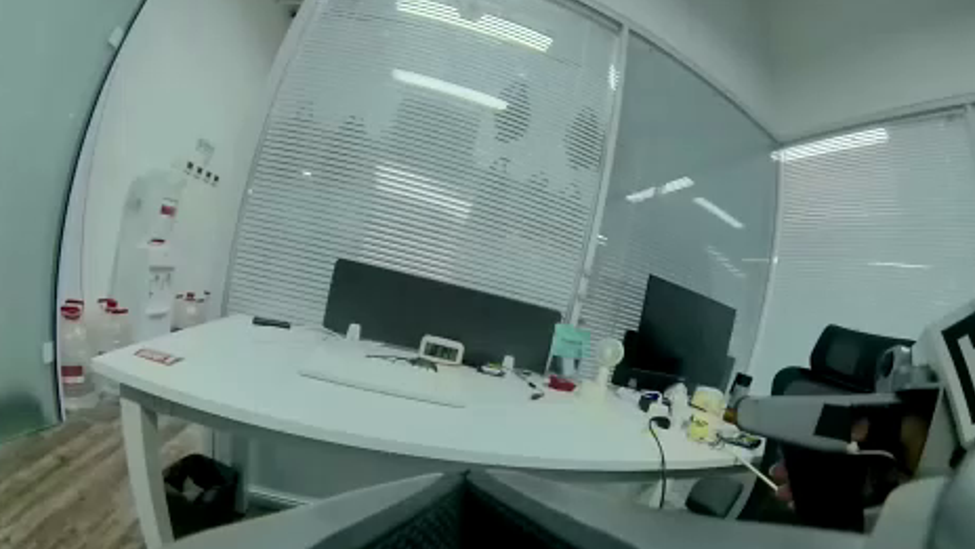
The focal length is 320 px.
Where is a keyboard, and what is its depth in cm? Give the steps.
Position in the image: (339, 362)
Opposite edges: (310, 356), (458, 387)
Apparent span = √((458 − 310)² + (387 − 356)²) = 151 px
Physical span ≈ 35.2 cm
Depth = focal length × physical span ÷ apparent span = 320 × 35.2 ÷ 151 = 74.6 cm
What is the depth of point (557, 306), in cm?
119.7
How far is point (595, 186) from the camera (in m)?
1.177
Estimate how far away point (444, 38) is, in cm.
97.2
